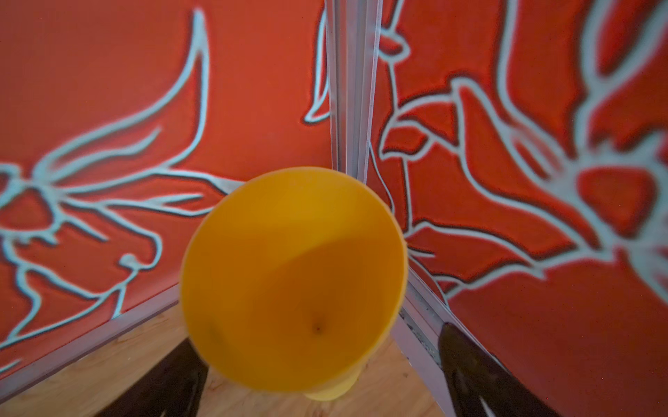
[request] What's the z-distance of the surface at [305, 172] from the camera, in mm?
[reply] 117 millimetres.
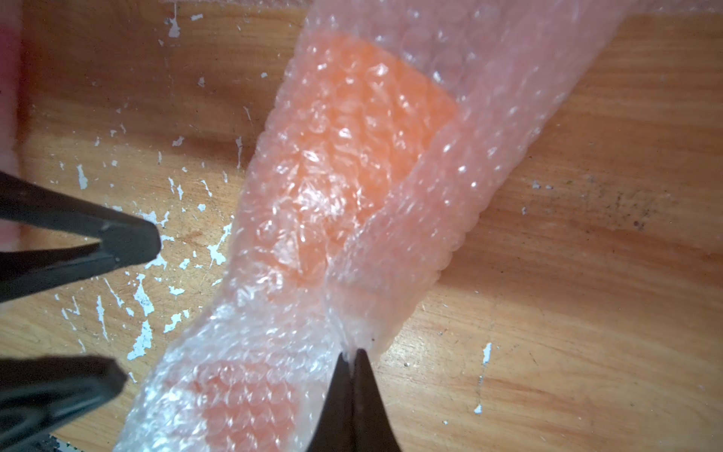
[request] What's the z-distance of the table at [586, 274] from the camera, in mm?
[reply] 137 millimetres.
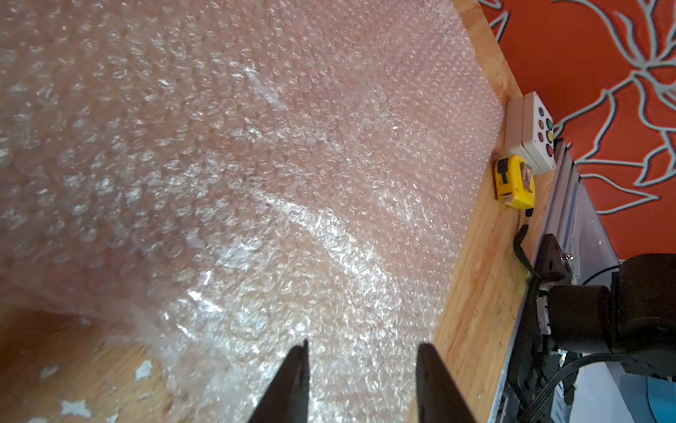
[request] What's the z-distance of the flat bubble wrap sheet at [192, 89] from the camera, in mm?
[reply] 174 millimetres.
